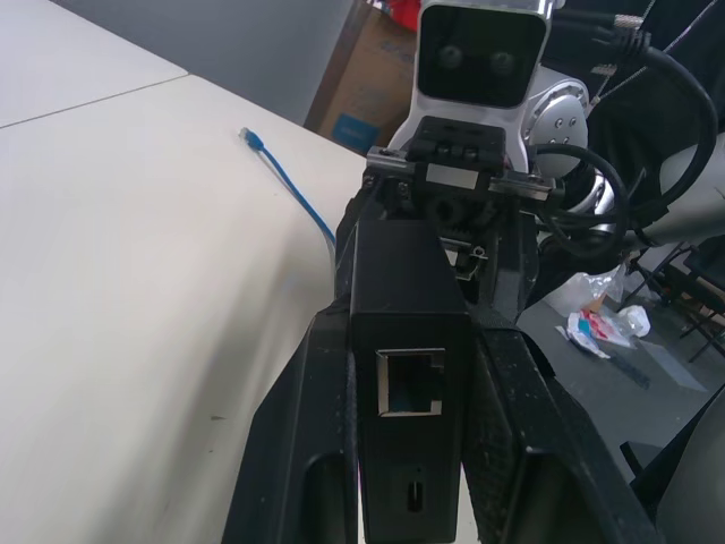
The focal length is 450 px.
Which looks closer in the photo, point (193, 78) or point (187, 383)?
point (187, 383)

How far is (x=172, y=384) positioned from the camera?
8.32 inches

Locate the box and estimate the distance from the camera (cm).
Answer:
(408, 374), 7.7 cm

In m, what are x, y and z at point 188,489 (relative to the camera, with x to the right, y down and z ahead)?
(-0.069, 0.086, 0.178)

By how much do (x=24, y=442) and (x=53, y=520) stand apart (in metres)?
0.033

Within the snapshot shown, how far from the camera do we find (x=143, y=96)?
1.531ft

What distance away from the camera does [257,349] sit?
25.5cm

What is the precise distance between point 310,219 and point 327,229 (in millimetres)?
23

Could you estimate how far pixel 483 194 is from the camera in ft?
0.506

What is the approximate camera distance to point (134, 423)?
0.619 ft

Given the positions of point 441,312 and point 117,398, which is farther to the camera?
point 117,398

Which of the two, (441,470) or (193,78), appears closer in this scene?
(441,470)

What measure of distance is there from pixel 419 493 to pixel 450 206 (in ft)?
0.340

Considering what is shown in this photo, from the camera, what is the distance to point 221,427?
0.205 metres

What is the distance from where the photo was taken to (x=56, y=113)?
0.359 meters

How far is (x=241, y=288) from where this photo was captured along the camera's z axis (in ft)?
0.952

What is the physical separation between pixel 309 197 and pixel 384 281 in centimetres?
37.8

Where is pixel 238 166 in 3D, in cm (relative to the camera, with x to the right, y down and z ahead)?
(-12.0, -10.6, 43.5)
